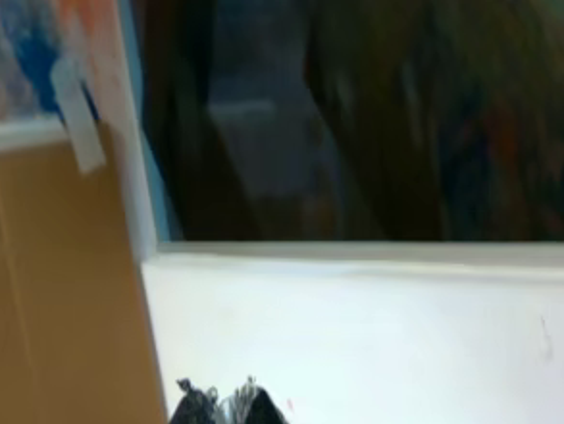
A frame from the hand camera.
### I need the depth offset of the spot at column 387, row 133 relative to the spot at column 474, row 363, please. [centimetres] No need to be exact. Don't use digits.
seventy-four centimetres

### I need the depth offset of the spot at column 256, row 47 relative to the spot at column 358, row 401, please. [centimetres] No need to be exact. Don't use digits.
thirty-nine centimetres

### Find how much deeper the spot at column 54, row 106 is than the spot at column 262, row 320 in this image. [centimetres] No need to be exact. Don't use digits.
sixteen centimetres

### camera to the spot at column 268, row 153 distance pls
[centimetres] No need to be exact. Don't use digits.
one hundred nine centimetres

